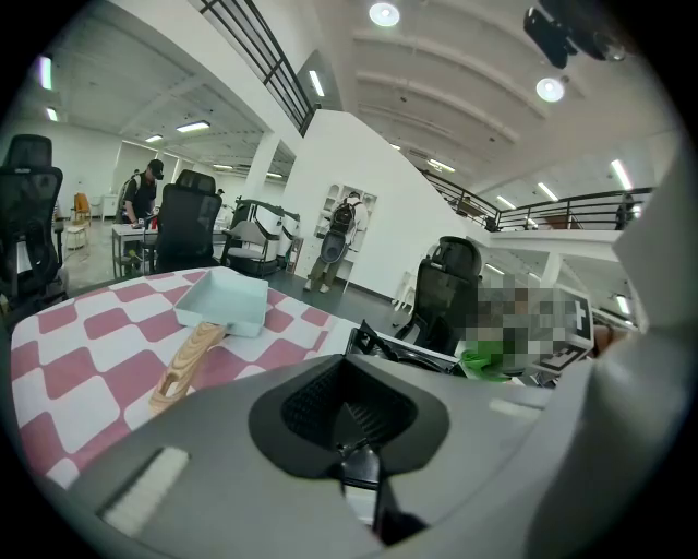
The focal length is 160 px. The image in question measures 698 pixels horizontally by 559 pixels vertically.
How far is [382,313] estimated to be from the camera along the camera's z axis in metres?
2.625

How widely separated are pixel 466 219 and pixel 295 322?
547.7 cm

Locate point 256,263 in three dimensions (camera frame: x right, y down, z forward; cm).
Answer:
(-118.0, -17.1, 209.5)

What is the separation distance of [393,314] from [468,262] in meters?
2.237

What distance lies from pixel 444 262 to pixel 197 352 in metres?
0.913

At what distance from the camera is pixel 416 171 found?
9.103 feet

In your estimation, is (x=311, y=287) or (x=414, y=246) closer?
(x=311, y=287)

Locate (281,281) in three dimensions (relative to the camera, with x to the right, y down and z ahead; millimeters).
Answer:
(-944, 77, 2447)

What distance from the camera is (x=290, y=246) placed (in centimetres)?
285.0

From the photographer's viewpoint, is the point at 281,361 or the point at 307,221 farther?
the point at 307,221

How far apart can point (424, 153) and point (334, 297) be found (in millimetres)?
7214

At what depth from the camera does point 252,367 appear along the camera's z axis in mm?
209

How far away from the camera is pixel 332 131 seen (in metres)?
2.778

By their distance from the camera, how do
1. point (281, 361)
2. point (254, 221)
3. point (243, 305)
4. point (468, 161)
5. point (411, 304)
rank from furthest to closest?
point (468, 161), point (411, 304), point (254, 221), point (243, 305), point (281, 361)

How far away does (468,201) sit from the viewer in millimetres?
4168

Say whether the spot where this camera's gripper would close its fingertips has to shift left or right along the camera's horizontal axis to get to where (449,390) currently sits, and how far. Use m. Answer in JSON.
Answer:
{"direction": "right", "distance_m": 0.046}

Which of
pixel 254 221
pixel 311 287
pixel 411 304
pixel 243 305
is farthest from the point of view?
pixel 411 304

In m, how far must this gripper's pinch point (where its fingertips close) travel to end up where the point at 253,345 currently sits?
0.223

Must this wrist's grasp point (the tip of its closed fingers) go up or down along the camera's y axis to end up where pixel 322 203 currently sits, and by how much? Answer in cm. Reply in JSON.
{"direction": "up", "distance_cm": 147.3}

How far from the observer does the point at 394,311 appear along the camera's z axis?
9.546 feet

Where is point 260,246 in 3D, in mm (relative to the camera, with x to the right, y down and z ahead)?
(-1088, -394, 2005)

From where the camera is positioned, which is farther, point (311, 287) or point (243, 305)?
point (311, 287)

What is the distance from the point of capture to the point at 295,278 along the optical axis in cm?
271.7

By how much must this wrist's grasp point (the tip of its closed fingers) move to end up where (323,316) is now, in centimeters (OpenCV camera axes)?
(-6.2, 5.7, 33.4)

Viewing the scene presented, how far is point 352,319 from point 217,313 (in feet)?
6.395

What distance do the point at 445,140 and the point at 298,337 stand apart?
7.680 meters

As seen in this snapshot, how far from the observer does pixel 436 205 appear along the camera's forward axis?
286.3 cm
